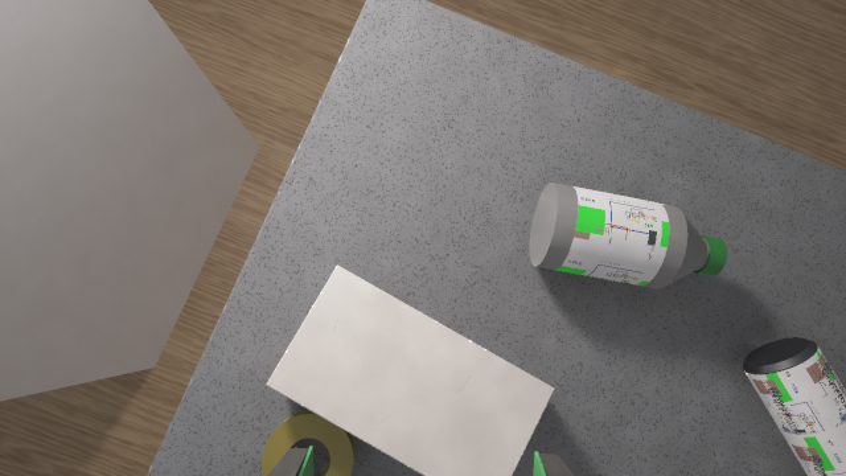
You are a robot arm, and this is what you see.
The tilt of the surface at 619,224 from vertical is 85 deg.
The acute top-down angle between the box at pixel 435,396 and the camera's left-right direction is 29 deg.
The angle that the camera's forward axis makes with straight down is 10 deg.
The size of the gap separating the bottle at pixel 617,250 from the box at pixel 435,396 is 74 millimetres.
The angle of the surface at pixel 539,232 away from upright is 0 deg.
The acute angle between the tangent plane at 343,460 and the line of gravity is 90 deg.
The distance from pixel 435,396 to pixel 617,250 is 165 millimetres.
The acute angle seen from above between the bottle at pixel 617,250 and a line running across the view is 10 deg.
